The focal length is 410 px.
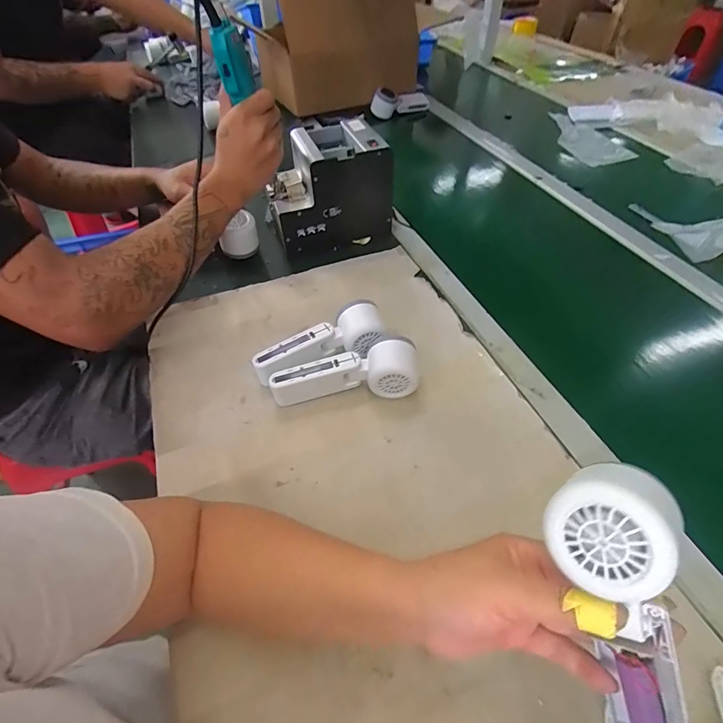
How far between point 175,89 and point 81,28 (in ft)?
2.605

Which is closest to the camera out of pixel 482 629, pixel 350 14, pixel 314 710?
pixel 482 629

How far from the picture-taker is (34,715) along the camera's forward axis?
0.175 m

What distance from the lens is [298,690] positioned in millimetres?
308

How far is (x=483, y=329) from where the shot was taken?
0.548 meters

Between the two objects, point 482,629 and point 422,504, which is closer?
point 482,629

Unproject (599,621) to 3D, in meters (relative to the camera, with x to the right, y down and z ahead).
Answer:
(0.118, 0.129, 0.205)

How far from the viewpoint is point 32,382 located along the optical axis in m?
0.623

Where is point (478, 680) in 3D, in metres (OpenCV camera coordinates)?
(0.087, 0.238, 0.307)

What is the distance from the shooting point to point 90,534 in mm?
227

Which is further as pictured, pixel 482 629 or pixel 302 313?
pixel 302 313

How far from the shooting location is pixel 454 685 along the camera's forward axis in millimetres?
305

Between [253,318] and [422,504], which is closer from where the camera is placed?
[422,504]

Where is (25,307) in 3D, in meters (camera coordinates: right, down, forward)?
(-0.343, -0.055, 0.421)

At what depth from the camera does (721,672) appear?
0.297 m

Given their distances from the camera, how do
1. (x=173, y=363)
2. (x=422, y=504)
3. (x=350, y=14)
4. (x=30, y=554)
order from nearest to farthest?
(x=30, y=554), (x=422, y=504), (x=173, y=363), (x=350, y=14)

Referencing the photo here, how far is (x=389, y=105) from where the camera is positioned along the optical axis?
41.73 inches

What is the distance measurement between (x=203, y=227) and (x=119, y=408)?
33.7 cm

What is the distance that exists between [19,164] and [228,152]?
396 millimetres

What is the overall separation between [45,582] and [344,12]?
1.304 metres

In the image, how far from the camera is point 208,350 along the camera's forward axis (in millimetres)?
538

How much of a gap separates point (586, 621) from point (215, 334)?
1.633ft

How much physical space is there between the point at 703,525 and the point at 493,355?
77.9 centimetres
